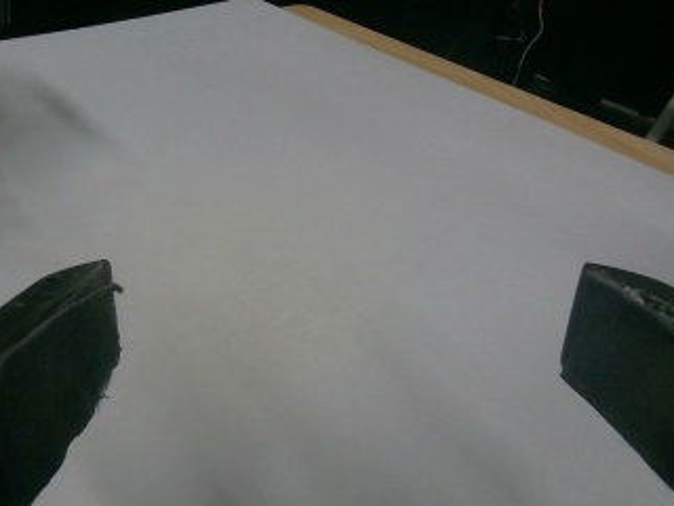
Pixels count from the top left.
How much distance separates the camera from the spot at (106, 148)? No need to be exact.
Around 319 mm.
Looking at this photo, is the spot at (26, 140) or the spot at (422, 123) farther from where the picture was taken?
The spot at (422, 123).
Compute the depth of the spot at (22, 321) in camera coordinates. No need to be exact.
Around 57 mm.
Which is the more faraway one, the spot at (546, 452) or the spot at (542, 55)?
The spot at (542, 55).
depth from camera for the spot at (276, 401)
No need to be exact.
Around 202 mm.
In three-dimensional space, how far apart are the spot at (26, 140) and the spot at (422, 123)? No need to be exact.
Around 316 mm.
